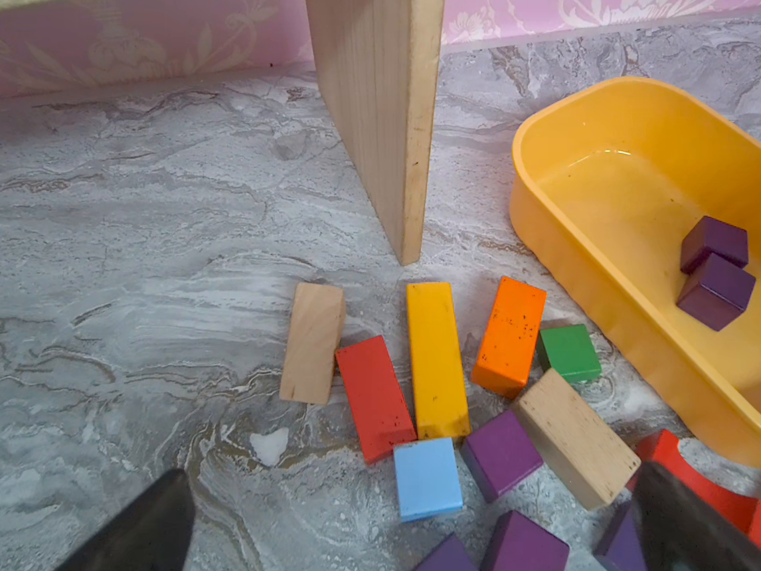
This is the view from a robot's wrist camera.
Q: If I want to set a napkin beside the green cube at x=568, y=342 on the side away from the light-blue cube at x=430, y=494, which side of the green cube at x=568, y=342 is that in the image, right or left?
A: right
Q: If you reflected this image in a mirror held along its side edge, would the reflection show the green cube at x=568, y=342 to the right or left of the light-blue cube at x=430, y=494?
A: left
